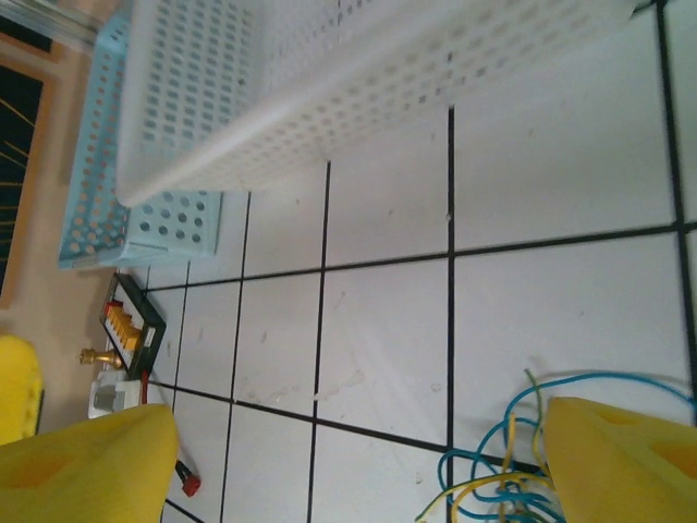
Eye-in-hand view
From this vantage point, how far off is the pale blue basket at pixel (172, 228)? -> 14.5 in.
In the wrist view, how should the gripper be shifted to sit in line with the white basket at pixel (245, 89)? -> Left 3.7 in / up 1.7 in.
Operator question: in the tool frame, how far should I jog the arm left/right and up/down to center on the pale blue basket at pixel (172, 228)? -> Left 6.1 in / down 2.5 in.
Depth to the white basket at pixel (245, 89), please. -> 14.8 in.
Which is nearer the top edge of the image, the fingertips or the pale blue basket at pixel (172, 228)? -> The pale blue basket at pixel (172, 228).
